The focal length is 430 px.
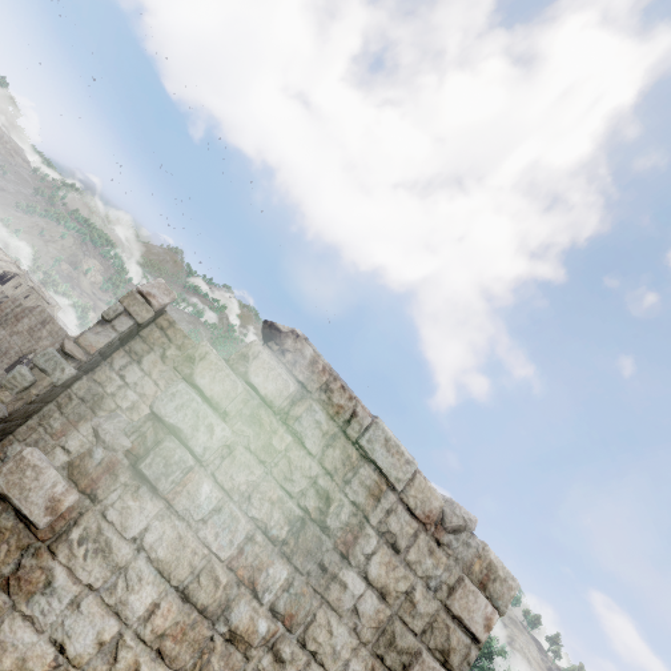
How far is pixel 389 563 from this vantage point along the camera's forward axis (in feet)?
15.1

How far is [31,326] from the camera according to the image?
118 ft

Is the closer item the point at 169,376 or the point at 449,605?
the point at 449,605

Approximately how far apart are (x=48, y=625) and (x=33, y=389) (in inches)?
165

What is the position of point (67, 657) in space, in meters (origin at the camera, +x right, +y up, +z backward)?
(-2.13, -2.55, -3.29)

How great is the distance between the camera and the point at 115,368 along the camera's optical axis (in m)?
8.57

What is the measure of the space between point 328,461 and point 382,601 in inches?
60.2

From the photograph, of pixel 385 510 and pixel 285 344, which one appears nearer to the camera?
pixel 285 344

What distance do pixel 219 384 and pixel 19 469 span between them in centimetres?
172

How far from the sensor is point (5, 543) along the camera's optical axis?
3.20 m

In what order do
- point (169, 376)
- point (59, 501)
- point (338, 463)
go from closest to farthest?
1. point (59, 501)
2. point (338, 463)
3. point (169, 376)

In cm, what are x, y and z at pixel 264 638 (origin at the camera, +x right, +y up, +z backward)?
(-67, -278, -397)

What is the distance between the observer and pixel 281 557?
413cm

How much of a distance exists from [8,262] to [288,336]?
203 ft

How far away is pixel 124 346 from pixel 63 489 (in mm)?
5853

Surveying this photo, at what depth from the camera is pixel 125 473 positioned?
3623 millimetres

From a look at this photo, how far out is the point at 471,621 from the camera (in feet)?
16.0

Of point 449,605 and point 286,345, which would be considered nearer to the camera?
point 286,345

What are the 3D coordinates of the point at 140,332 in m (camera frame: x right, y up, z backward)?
(-4.22, 0.06, -8.82)

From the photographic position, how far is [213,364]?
13.2 ft

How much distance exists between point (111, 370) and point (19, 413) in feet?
7.22

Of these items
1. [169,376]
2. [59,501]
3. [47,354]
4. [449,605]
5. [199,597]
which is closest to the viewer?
[59,501]

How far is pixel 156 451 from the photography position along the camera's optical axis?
12.0 feet
